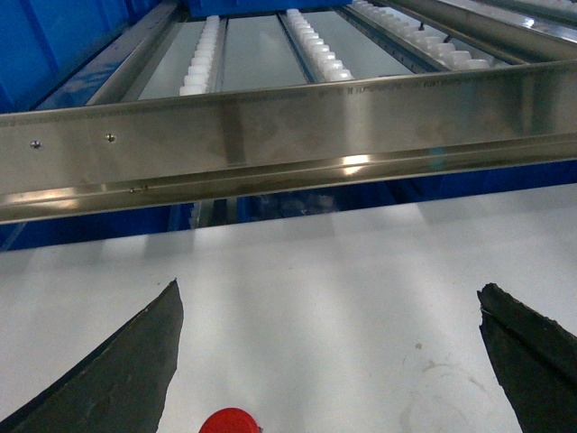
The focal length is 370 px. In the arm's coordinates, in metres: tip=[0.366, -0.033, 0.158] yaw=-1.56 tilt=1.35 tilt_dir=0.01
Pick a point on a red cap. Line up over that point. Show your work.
Red cap: at (231, 419)
Where the gripper would land: below the image
Error right in the image ≈ -0.053 m
Error up in the image ≈ 0.023 m
Image right, in the arm's axes = (cos(yaw), sin(yaw)) = (cos(-1.56), sin(-1.56)) = (0.011, -1.000)
Image up, in the arm's axes = (-sin(yaw), cos(yaw)) = (1.000, 0.011)
Move = error right × image right + error up × image up = -0.053 × (0.011, -1.000) + 0.023 × (1.000, 0.011) = (0.022, 0.053) m
Goal = tip + move = (0.366, -0.033) + (0.022, 0.053) = (0.388, 0.020) m
Length of the move = √(0.022² + 0.053²) = 0.057 m
Lined up already (within 0.02 m)? 0.057 ≥ 0.02, so no
